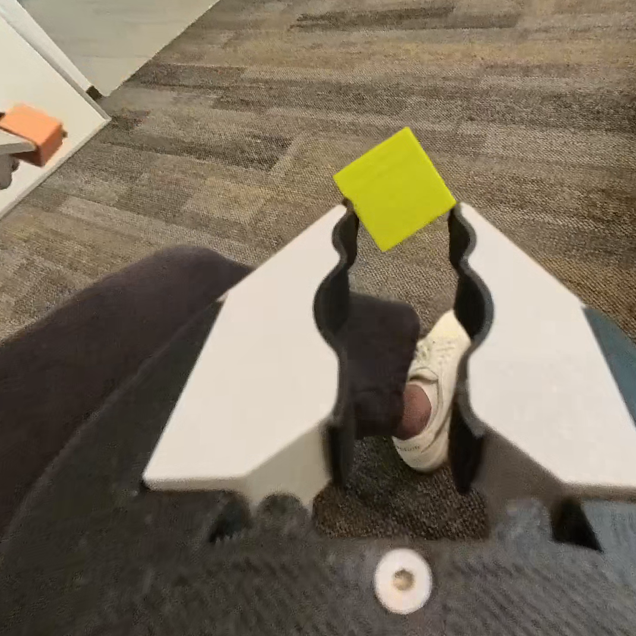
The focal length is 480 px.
[INFO] the spot at pixel (494, 125) distance from viewpoint: 114 centimeters
[INFO] depth to the spot at pixel (157, 236): 147 centimeters
[INFO] the spot at pixel (632, 619) z distance from camera: 5 centimeters
